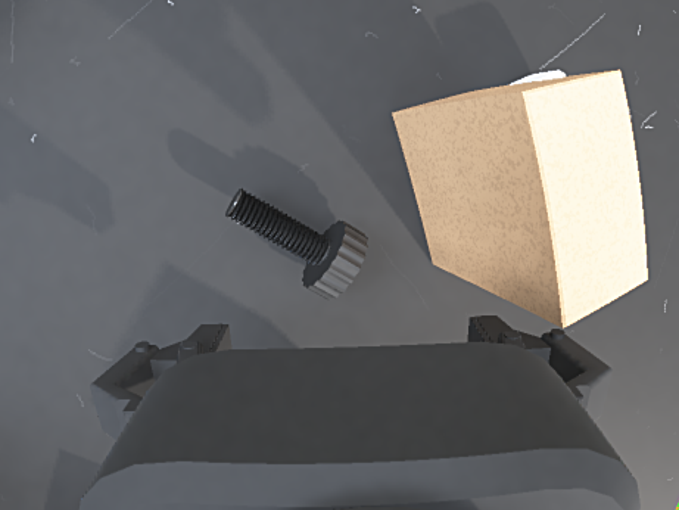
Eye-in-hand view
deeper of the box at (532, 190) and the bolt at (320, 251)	the bolt
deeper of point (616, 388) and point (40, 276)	point (616, 388)
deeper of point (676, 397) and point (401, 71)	point (676, 397)
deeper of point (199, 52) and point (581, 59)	point (581, 59)
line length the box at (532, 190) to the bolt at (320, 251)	8.1 centimeters
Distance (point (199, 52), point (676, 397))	38.2 centimeters
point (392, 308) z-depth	21.2 centimeters
